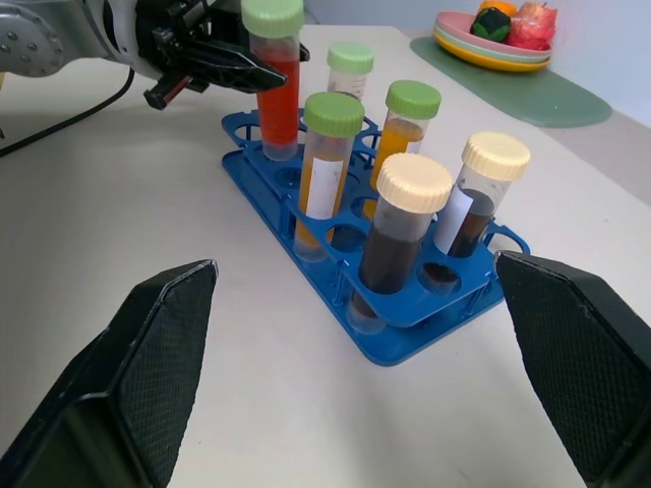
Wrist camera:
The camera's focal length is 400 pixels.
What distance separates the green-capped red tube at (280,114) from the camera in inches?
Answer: Measured from the camera, the green-capped red tube at (280,114) is 11.0in away.
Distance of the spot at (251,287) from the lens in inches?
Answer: Measured from the camera, the spot at (251,287) is 10.7in away.
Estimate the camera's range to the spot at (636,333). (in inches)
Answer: The distance from the camera to the spot at (636,333) is 2.5in.
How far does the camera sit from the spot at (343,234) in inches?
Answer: The estimated depth of the spot at (343,234) from the camera is 10.6in.
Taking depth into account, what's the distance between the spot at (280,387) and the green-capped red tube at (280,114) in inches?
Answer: distance from the spot at (280,387) to the green-capped red tube at (280,114) is roughly 7.1in
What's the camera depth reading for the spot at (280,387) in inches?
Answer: The range from the camera to the spot at (280,387) is 8.8in.
